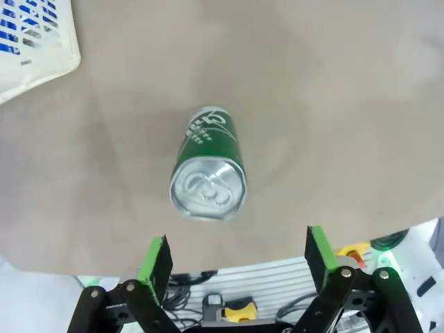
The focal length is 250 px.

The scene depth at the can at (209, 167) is 15.0 centimeters.
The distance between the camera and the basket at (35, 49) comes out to 15.7 centimeters.
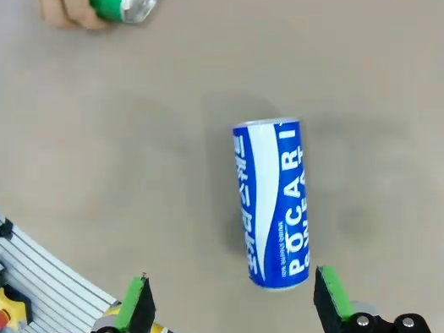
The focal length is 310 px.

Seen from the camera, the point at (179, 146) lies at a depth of 27.6 centimeters.
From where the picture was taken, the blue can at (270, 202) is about 21.4 centimeters away.
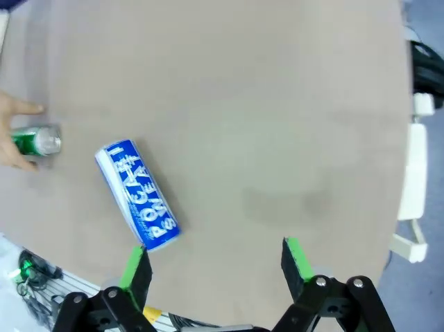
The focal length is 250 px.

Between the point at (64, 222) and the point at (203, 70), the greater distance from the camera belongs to the point at (64, 222).
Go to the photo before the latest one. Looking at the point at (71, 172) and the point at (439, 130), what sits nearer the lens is the point at (439, 130).
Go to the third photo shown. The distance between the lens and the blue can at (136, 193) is 26.9 centimeters.
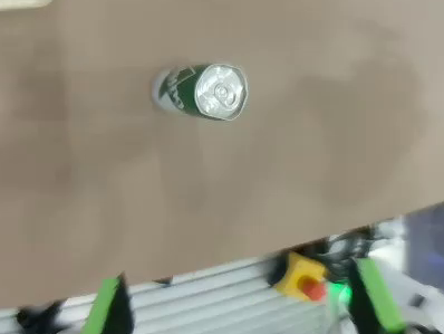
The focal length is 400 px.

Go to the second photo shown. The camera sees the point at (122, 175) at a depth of 29.3 centimeters.
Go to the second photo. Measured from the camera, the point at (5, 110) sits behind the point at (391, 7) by 9.8 centimeters.
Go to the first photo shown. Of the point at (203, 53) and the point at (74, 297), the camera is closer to the point at (203, 53).
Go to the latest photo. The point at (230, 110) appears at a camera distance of 34.8 centimeters.
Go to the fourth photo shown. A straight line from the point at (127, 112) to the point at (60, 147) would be 8.5 centimeters long.
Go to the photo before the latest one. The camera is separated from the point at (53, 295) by 61.1 centimeters.
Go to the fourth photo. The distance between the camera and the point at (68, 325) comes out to 58.5 centimeters.
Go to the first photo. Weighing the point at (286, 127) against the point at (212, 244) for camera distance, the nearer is the point at (286, 127).
